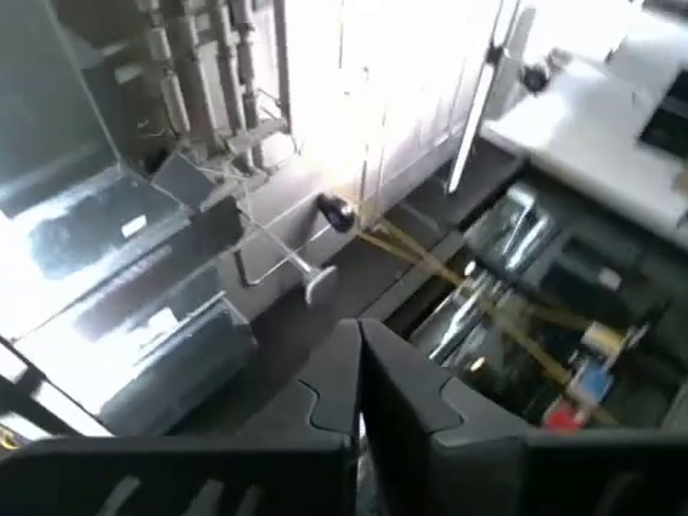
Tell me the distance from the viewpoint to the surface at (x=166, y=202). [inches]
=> Close to 96.2 inches.
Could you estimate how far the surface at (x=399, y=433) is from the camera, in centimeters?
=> Looks like 7.1 centimeters.
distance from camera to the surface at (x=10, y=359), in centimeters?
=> Approximately 212.2 centimeters.
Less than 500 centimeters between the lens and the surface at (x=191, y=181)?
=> yep
